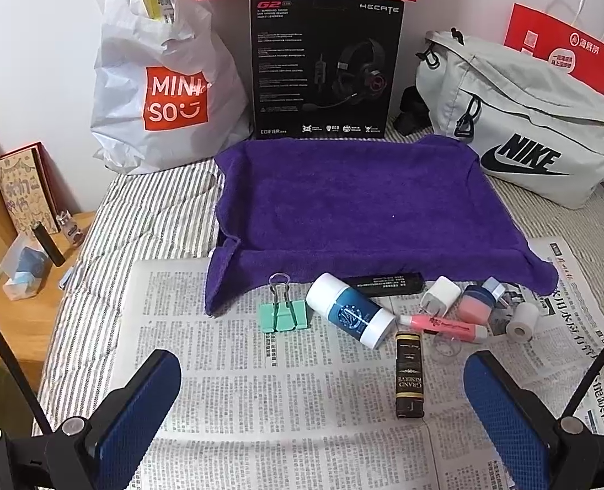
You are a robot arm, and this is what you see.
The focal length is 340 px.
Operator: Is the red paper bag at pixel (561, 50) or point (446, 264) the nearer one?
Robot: point (446, 264)
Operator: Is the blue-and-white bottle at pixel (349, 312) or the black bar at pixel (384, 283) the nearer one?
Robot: the blue-and-white bottle
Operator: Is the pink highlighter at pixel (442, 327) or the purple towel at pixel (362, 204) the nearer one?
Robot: the pink highlighter
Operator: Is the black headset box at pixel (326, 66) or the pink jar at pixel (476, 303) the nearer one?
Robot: the pink jar
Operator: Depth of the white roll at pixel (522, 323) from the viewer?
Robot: 265 millimetres
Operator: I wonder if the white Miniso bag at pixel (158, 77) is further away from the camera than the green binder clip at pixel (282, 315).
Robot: yes
